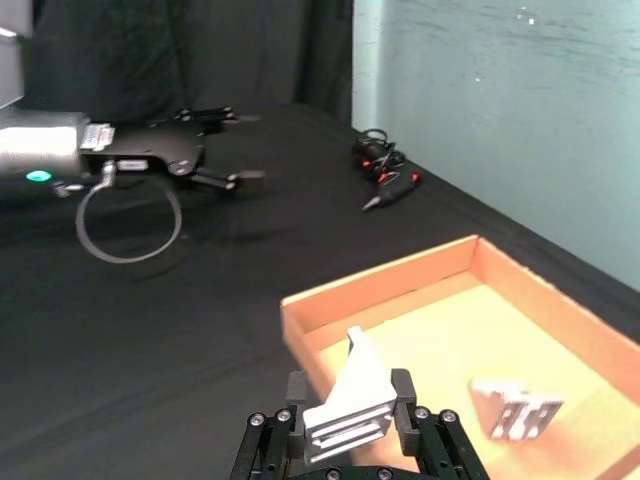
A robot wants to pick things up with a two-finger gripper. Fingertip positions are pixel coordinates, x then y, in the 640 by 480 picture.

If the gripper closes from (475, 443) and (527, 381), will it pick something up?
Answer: Yes

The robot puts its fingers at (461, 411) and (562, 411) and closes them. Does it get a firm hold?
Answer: Yes

